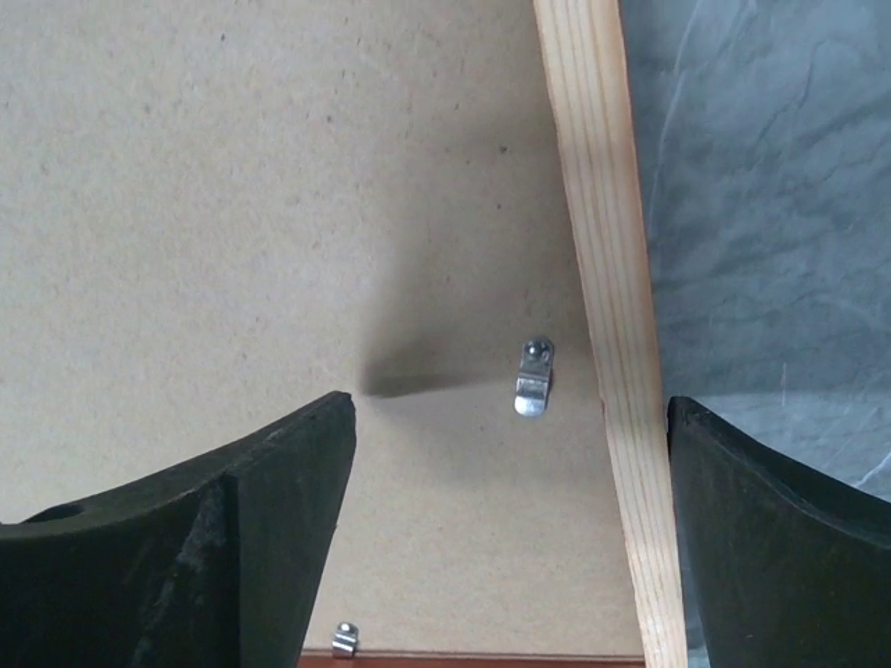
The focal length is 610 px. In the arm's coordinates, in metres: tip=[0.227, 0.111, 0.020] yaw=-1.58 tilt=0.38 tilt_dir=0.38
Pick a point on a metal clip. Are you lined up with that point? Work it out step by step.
Metal clip: pixel (535, 379)
Spot straight below the gripper: (515, 383)
Offset right in the image ~ 0.005 m
Offset up in the image ~ 0.002 m
Image right, in the arm's axes = (cos(yaw), sin(yaw)) = (cos(-1.58), sin(-1.58)) = (-0.009, -1.000)
Image up, in the arm's axes = (-sin(yaw), cos(yaw)) = (1.000, -0.009)
Move = offset right * image right + offset up * image up = 0.005 * (-0.009, -1.000) + 0.002 * (1.000, -0.009) = (0.002, -0.005) m
New position = tip + move = (0.227, 0.111) + (0.002, -0.005) = (0.229, 0.106) m
Distance to move = sqrt(0.002**2 + (-0.005)**2) = 0.005 m
Lined up (within 0.02 m)? 0.005 < 0.02, so yes
